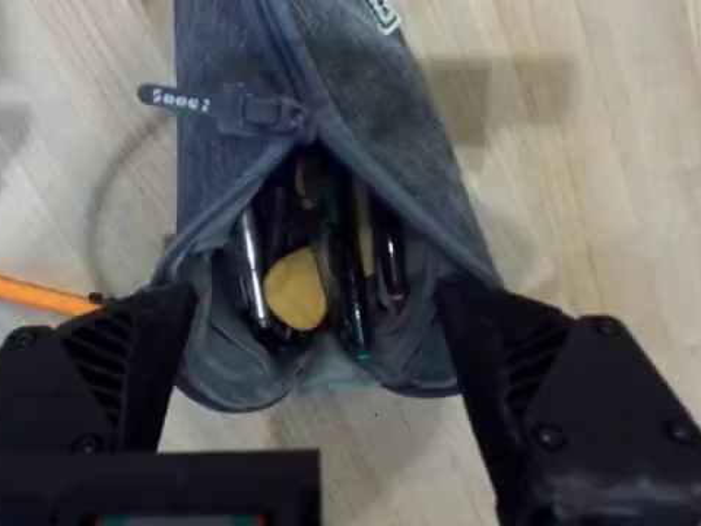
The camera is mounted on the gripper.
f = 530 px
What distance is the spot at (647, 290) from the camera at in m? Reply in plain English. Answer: 0.300 m, roughly.
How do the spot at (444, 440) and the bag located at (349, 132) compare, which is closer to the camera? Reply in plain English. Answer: It looks like the bag located at (349, 132) is nearer.
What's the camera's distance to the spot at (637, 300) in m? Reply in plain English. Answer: It's 0.302 m away.
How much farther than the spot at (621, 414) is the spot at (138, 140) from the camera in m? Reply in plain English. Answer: That's about 0.141 m.
